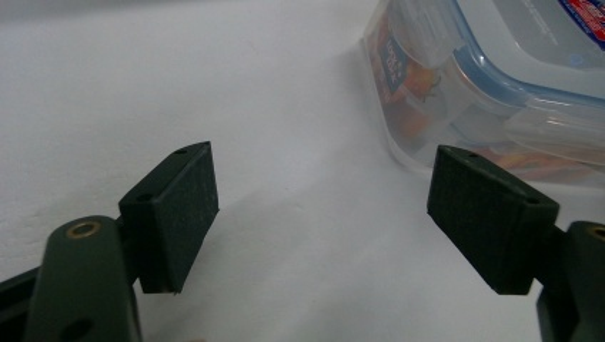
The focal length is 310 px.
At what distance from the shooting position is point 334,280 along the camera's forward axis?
12.3cm

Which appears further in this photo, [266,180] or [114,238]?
[266,180]

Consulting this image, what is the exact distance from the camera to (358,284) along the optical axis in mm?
125

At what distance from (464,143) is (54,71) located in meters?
0.183

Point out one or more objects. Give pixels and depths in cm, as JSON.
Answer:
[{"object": "box", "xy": [492, 79], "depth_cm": 11.4}]

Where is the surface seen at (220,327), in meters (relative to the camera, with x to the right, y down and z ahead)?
(-0.028, 0.052, 0.103)

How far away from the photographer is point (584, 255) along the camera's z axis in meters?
0.062

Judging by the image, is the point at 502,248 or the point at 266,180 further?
the point at 266,180

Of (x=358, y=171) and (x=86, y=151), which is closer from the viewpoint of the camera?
(x=86, y=151)

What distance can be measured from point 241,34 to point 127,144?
0.311ft

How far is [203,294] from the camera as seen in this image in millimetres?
107

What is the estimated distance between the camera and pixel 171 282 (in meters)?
0.072

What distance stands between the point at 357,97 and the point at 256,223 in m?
0.101

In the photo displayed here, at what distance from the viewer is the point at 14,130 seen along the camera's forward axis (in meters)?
0.115

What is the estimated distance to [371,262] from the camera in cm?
13.1

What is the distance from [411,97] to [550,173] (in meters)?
0.097

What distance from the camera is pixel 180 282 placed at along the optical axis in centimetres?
7.5

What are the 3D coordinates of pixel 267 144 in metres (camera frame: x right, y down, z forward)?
(-0.017, -0.013, 0.146)
